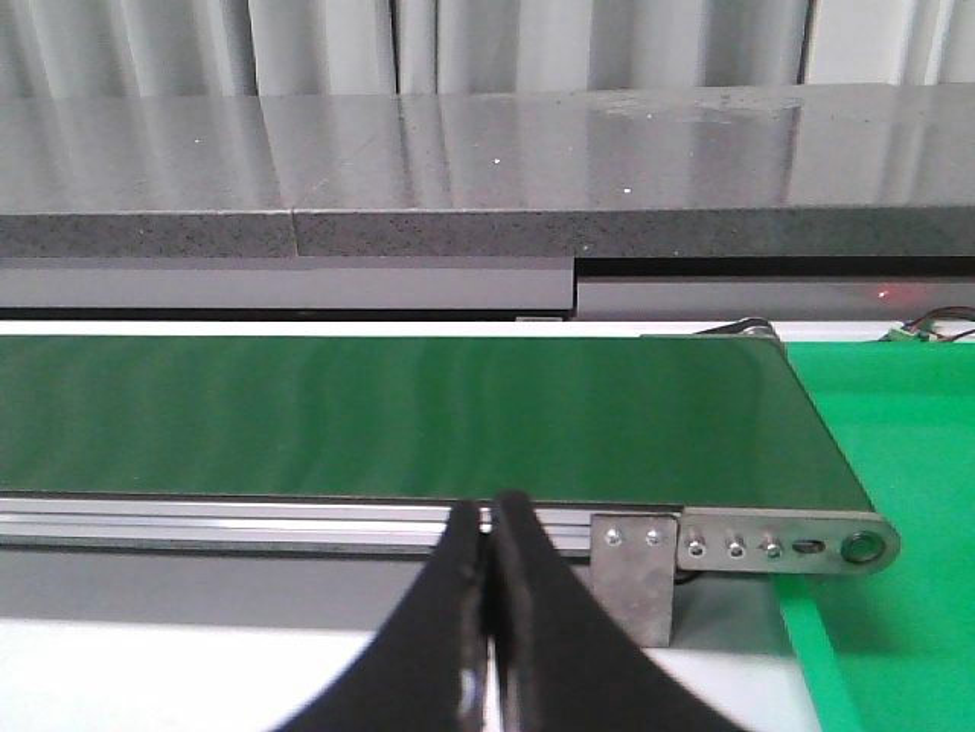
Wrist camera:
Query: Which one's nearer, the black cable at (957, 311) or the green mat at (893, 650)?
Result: the green mat
